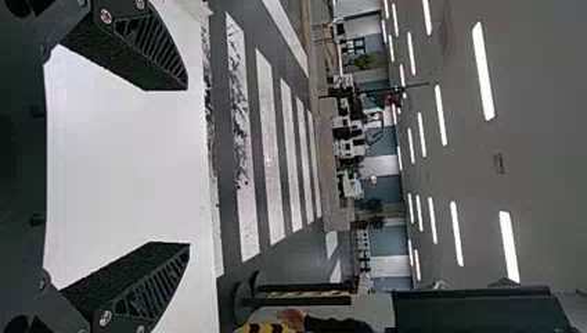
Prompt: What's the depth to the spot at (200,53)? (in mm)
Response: Estimated at 747 mm.

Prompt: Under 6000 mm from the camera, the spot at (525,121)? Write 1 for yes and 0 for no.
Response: 1

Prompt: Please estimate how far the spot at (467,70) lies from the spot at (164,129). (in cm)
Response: ~502.8 cm

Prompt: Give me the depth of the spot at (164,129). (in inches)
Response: Roughly 23.1 in from the viewpoint.

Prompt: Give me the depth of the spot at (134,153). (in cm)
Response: I'd say 50.6 cm.

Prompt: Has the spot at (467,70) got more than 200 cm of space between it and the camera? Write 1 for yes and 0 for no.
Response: 1

